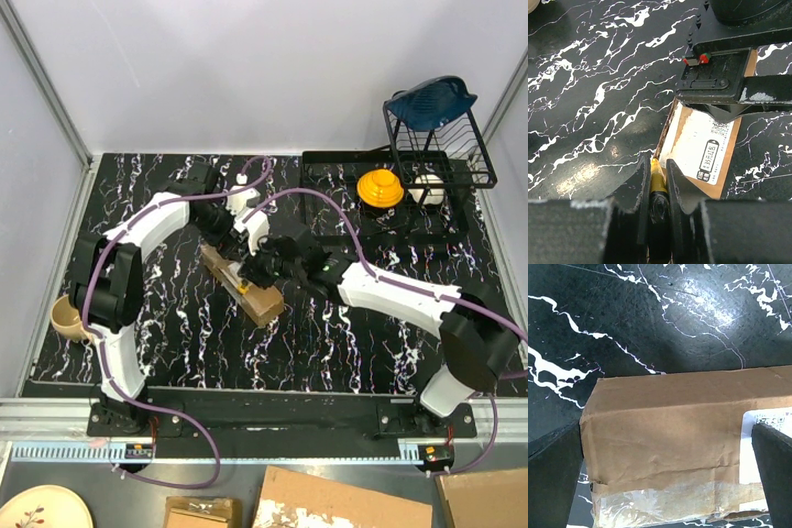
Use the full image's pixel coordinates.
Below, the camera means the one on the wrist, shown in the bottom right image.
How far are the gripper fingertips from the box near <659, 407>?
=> The gap is 16 millimetres.
